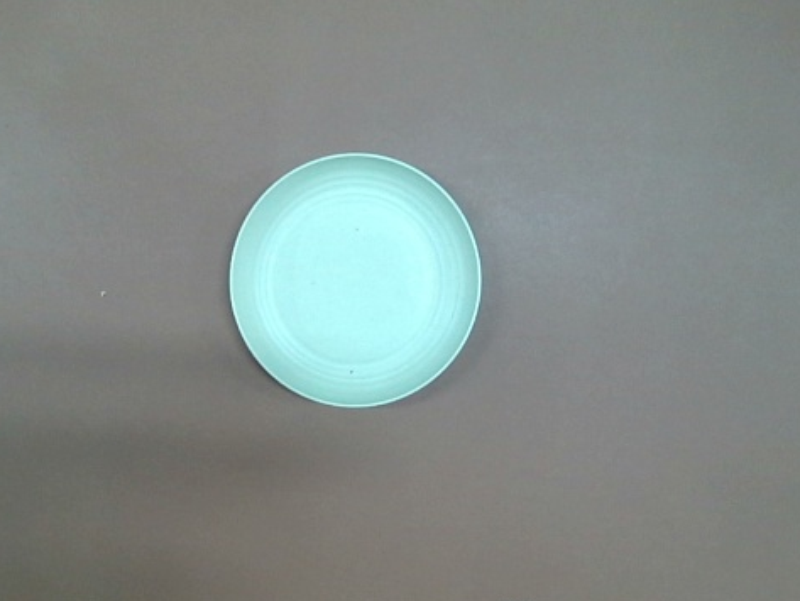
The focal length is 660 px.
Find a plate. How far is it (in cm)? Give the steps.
Location: (356, 271)
Edges: (355, 154), (355, 407)
Apparent span = 407 - 154 = 253 px
True span ≈ 22.7 cm
Distance = focal length · true span / apparent span = 660 · 22.7 / 253 = 59.2 cm
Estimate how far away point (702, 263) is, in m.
0.598
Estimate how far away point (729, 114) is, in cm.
57.8
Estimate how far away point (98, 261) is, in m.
0.612
